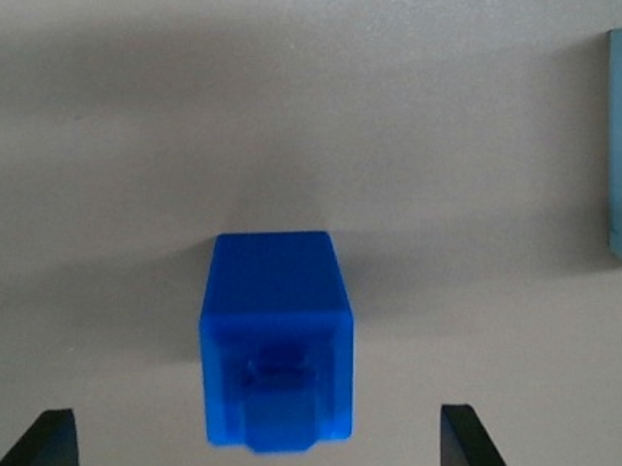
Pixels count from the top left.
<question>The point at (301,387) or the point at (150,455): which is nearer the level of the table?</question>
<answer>point at (150,455)</answer>
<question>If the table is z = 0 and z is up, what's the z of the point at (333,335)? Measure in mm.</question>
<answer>71</answer>
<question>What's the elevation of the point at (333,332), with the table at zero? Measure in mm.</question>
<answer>71</answer>
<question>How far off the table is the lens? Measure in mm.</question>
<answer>227</answer>
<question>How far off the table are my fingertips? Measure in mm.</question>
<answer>92</answer>
